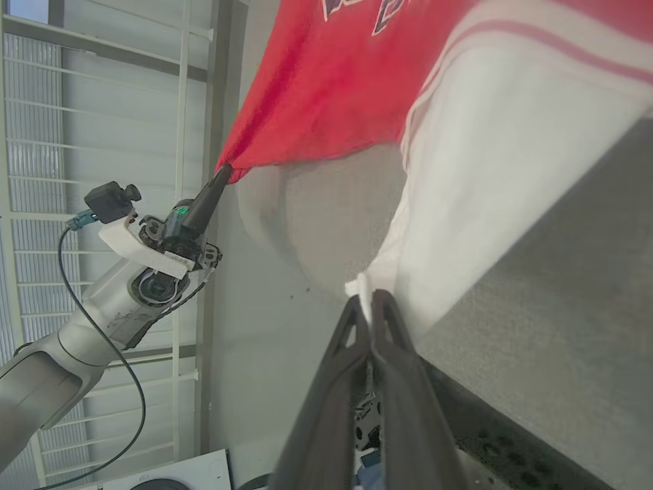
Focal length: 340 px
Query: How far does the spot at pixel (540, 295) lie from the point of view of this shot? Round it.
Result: About 15 cm from the camera.
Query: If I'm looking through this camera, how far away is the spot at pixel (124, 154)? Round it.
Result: That's 172 cm.
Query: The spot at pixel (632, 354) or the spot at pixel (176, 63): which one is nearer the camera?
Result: The spot at pixel (632, 354).
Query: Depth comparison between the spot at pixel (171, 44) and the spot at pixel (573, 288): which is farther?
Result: The spot at pixel (171, 44) is more distant.
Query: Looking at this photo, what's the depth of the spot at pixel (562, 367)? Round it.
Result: Around 14 cm.
